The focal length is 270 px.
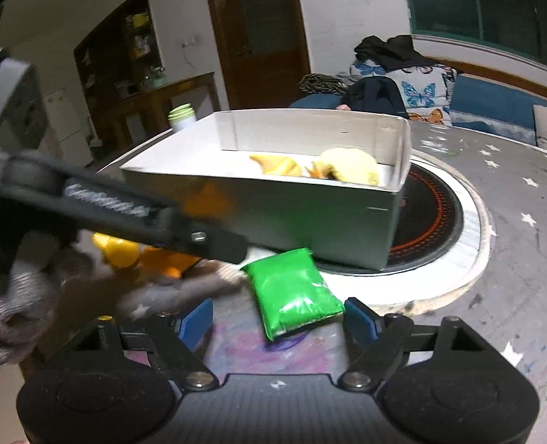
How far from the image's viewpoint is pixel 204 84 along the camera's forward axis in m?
2.151

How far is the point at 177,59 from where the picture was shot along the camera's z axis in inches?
88.32

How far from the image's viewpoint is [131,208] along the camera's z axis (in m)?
0.097

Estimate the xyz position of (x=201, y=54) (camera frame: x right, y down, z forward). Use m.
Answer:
(-0.674, -1.593, 2.109)

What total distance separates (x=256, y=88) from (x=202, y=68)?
0.570 m

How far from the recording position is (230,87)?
7.297 ft

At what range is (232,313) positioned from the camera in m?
0.174

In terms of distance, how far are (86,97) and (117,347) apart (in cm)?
498.1

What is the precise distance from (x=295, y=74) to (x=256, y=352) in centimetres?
232.1

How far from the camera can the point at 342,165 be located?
217 millimetres

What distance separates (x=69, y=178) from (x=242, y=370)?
0.133 m

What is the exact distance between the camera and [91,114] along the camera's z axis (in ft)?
11.322

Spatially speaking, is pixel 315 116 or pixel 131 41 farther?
pixel 131 41

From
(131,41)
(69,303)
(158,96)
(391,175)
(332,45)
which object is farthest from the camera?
(131,41)

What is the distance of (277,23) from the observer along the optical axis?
1.829 metres

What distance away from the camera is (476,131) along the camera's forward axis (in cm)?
40.8

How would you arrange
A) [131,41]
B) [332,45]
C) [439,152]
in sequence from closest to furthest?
[439,152], [332,45], [131,41]

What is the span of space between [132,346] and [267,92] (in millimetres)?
2508

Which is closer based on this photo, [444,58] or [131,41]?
[444,58]

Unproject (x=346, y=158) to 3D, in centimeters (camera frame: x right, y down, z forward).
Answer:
(6.2, -5.5, 22.2)

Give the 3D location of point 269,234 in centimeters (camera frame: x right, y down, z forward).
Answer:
(-0.3, 1.0, 21.2)

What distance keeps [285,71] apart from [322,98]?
1.021 meters

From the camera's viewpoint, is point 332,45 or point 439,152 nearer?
point 439,152
